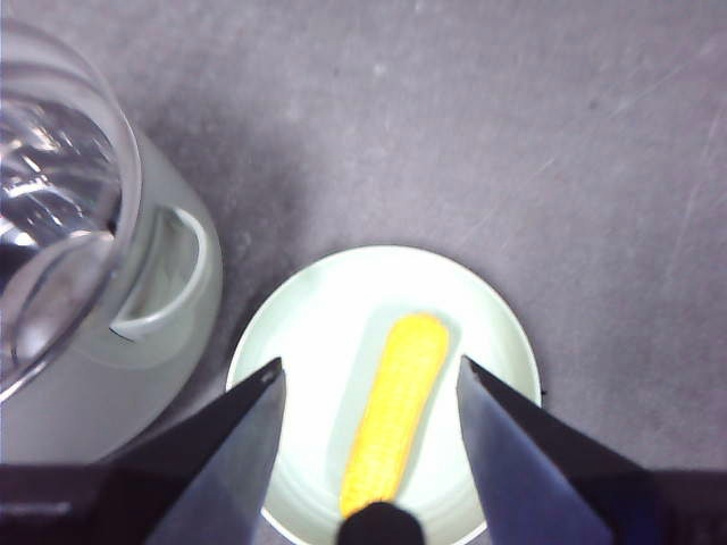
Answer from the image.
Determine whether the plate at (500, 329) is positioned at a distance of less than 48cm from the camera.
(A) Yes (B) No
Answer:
A
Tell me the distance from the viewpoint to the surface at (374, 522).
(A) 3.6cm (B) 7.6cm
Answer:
B
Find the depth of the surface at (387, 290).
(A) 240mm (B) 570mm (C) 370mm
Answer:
C
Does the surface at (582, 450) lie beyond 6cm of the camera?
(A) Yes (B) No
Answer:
A
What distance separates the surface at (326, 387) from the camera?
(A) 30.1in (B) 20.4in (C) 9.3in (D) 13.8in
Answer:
D
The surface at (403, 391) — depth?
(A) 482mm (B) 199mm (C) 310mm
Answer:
C
